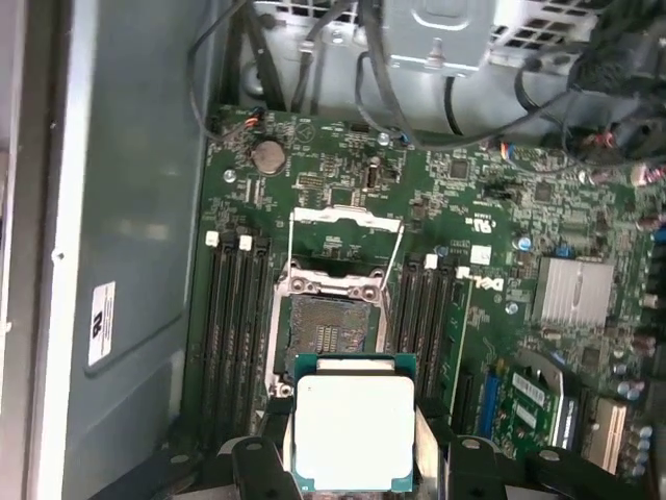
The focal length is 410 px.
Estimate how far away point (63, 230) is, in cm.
11.9
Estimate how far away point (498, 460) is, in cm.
10.7
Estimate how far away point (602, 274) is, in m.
0.269
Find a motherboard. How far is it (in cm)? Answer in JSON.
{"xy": [348, 240], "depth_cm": 27.2}
